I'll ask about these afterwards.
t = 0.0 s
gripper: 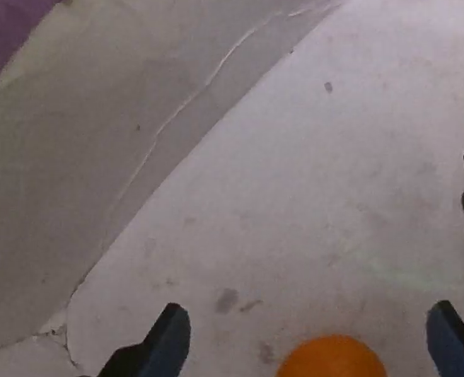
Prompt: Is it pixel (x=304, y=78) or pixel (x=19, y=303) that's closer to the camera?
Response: pixel (x=19, y=303)

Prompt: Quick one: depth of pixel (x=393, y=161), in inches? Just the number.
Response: 6.1

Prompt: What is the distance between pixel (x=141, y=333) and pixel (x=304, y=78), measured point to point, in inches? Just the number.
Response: 5.2

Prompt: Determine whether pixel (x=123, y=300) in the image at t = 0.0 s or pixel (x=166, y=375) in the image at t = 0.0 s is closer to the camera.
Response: pixel (x=166, y=375) in the image at t = 0.0 s

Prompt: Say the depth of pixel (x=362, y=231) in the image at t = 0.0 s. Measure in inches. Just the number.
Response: 6.0

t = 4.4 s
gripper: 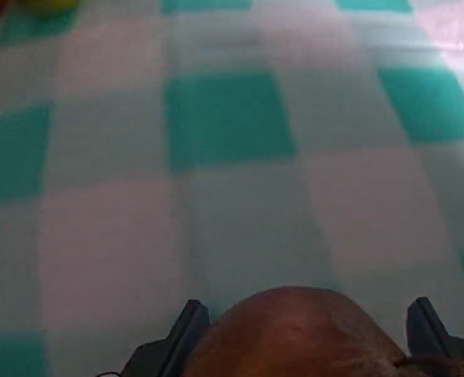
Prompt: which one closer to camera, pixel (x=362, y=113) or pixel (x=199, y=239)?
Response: pixel (x=199, y=239)

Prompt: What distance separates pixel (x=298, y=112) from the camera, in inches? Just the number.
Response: 6.4

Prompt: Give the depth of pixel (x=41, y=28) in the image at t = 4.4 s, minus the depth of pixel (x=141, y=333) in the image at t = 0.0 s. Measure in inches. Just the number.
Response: 1.4

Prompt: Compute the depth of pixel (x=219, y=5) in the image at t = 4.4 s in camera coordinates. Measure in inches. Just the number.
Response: 7.8

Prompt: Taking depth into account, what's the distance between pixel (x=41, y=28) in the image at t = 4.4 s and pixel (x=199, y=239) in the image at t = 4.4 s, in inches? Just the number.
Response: 6.3

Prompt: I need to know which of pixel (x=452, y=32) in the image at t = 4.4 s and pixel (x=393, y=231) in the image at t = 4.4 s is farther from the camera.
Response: pixel (x=452, y=32) in the image at t = 4.4 s

